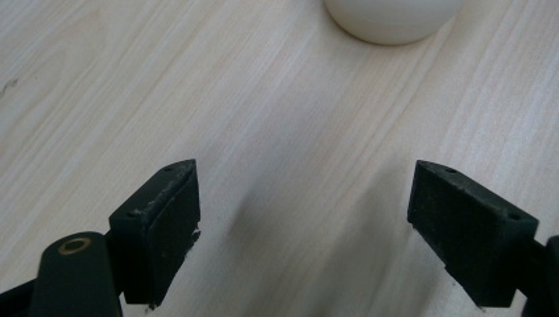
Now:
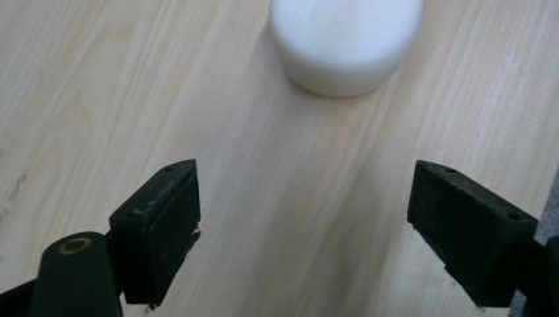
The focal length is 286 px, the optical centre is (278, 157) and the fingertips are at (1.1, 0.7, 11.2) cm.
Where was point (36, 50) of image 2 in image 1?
out of view
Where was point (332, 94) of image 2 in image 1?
[374, 39]
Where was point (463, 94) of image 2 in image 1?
[517, 57]
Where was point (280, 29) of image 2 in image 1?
out of view
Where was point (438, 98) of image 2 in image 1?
[489, 58]
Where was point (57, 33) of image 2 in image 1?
out of view
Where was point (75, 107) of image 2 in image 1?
[92, 21]
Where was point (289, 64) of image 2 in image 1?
out of view
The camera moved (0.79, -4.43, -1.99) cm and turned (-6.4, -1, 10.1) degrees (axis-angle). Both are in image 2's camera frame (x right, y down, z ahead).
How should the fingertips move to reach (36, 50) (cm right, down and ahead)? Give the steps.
In image 1: out of view, so can't triangulate
Depth by eye ≈ 18.5 cm
Right of the camera ≈ -15.8 cm
Down from the camera ≈ -7.0 cm
Offset = (right, down, depth) - fingertips = (-15.8, -7.0, 18.5) - (1.1, 0.7, 11.2) = (-16.9, -7.7, 7.3) cm
Between the fingers? no
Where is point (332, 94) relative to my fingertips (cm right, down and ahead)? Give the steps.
In image 1: (374, 39)
Lens distortion: small
Without the rotation = (374, 39) rotated by (6.4, 1, -10.1) degrees = (359, -18)
Disparity in y = -18 - 94 = -112 px
Pixels from centre = -18 - 157 = -175 px
Depth = (focal length · move down - pixels from centre · move ahead) / disparity = (286 · (-4.43) - (-175) · (-1.99)) / (-112) = (-1266.98 - 348.25) / (-112) = -1615.23 / (-112) = 14.4 cm
Right of the camera = (x - centre x) · depth / focal length = (332 - 278) · 14.4 / 286 = 2.7 cm
Down from the camera = (y - centre y) · depth / focal length = (94 - 157) · 14.4 / 286 = -3.2 cm
Offset = (right, down, depth) - fingertips = (2.7, -3.2, 14.4) - (1.1, 0.7, 11.2) = (1.6, -3.9, 3.2) cm
Between the fingers? no
